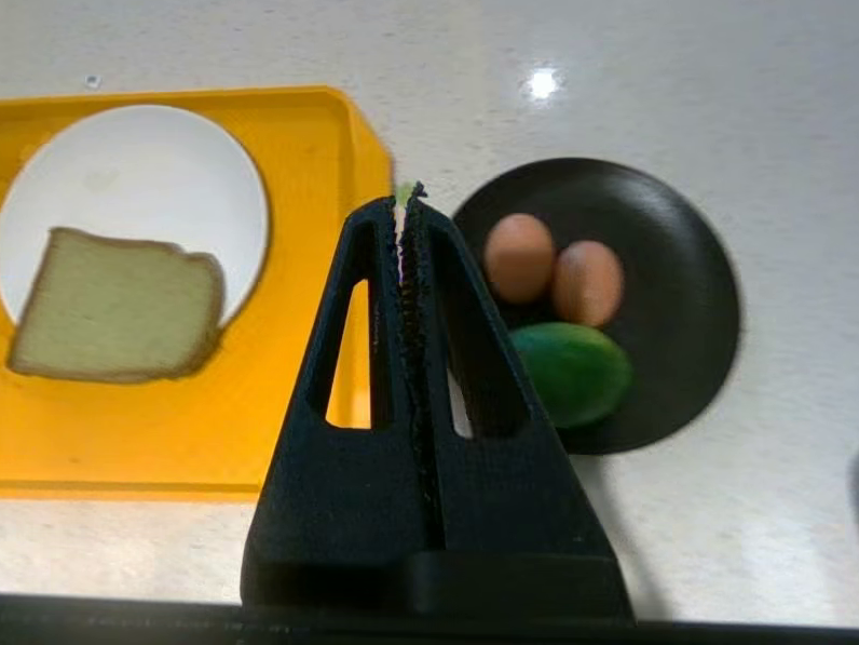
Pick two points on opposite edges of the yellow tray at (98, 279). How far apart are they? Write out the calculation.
Actual size ≈ 30.8 cm
Opposite edges: (98, 96), (98, 497)
Size in the image = 497 - 96 = 401 px
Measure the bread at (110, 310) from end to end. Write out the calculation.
Actual size ≈ 13.7 cm
Opposite edges: (29, 298), (218, 327)
Size in the image = sqrt((218 - 29)^2 + (327 - 298)^2) = 191 px
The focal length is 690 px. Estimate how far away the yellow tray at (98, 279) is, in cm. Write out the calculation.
Depth = focal length * actual size / size in the image = 690 * 30.8 / 401 = 53.0 cm
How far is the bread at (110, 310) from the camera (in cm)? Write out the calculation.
Depth = focal length * actual size / size in the image = 690 * 13.7 / 191 = 49.5 cm
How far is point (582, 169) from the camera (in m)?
0.497
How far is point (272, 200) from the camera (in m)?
0.528
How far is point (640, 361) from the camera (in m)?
0.462
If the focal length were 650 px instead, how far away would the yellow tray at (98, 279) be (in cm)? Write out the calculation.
Depth = focal length * actual size / size in the image = 650 * 30.8 / 401 = 49.9 cm
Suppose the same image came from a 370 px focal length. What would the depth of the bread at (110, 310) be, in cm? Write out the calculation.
Depth = focal length * actual size / size in the image = 370 * 13.7 / 191 = 26.5 cm
